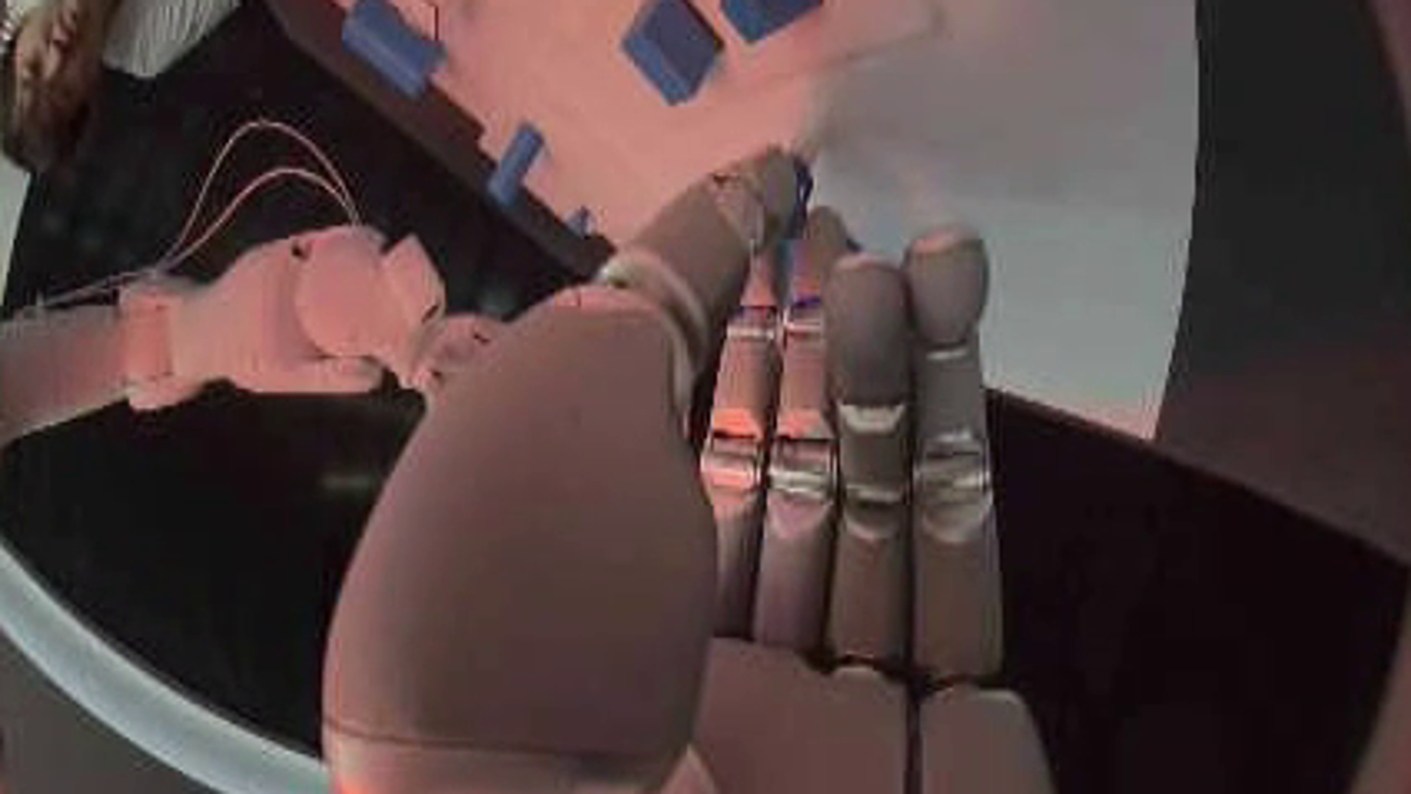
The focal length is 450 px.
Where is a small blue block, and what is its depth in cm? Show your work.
Pixel: (668, 41)
Edges: (641, 7), (701, 78)
Span in pixels = √((701 - 641)² + (78 - 7)²) = 93 px
Physical span ≈ 2.2 cm
Depth = focal length · physical span / span in pixels = 450 · 2.2 / 93 = 10.6 cm
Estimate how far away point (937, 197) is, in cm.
11.9
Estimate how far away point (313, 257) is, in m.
0.279
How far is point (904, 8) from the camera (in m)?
0.072
